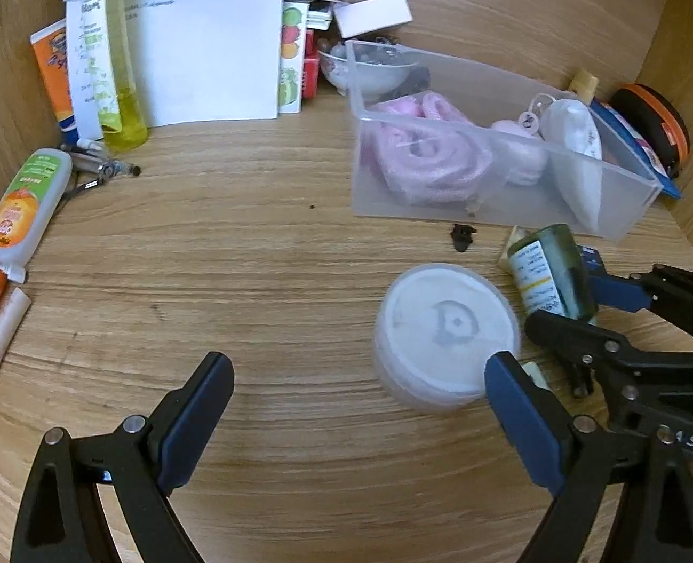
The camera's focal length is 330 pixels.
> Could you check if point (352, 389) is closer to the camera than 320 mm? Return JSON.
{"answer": true}
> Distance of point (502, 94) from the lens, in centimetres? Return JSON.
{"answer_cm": 26.4}
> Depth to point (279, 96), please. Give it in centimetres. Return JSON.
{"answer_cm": 25.8}
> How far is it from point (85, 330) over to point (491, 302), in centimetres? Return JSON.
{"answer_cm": 20.8}
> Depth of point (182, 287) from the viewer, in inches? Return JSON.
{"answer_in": 6.3}
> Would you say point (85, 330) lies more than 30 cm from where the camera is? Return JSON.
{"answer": false}
